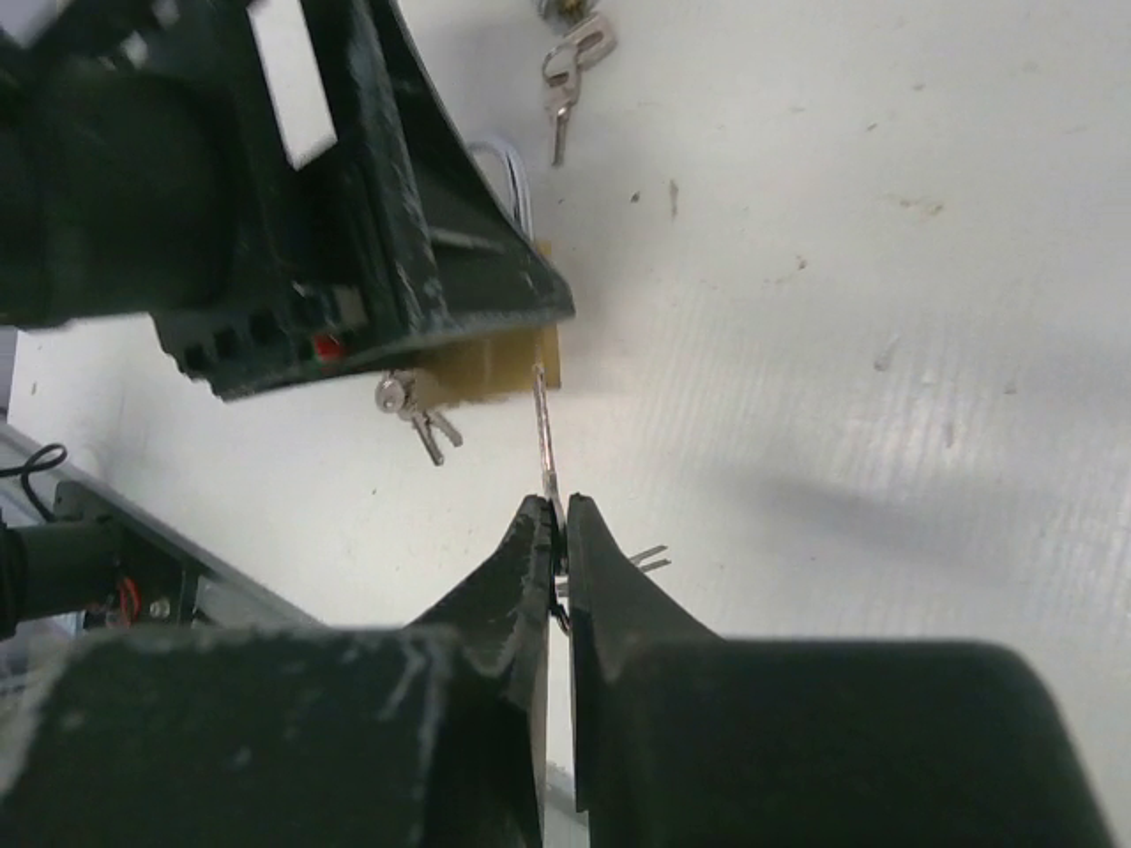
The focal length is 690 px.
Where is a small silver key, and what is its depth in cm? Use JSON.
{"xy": [559, 69], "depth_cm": 28.6}
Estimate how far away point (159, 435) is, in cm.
45.9
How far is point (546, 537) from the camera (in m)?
0.12
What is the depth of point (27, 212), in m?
0.13
